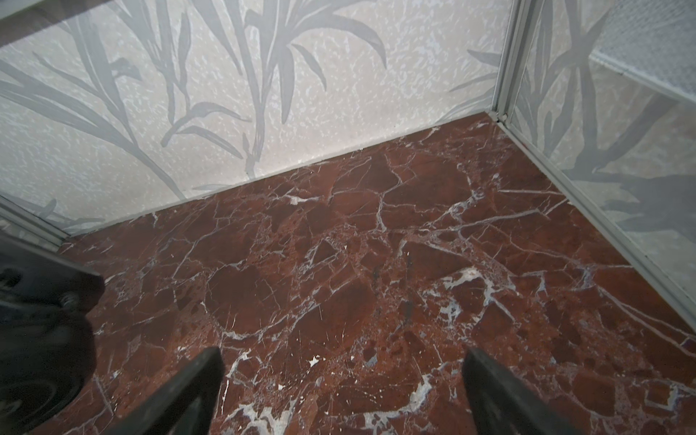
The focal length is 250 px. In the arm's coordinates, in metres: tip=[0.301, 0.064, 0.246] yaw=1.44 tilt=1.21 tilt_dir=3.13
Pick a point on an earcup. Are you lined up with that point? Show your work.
Earcup: pixel (61, 328)
Where the gripper would land if lowered straight down: (398, 417)
Error right in the image ~ -0.221 m
Error up in the image ~ 0.040 m
Image right, in the arm's axes = (cos(yaw), sin(yaw)) = (cos(1.44), sin(1.44)) = (0.130, 0.991)
Image up, in the arm's axes = (-sin(yaw), cos(yaw)) = (-0.991, 0.130)
Move = error right * image right + error up * image up = -0.221 * (0.130, 0.991) + 0.040 * (-0.991, 0.130) = (-0.068, -0.214) m
New position = tip + move = (0.301, 0.064) + (-0.068, -0.214) = (0.233, -0.150) m
Length of the move = sqrt((-0.068)**2 + (-0.214)**2) = 0.225 m
Lined up (within 0.02 m)? 0.225 >= 0.02, so no
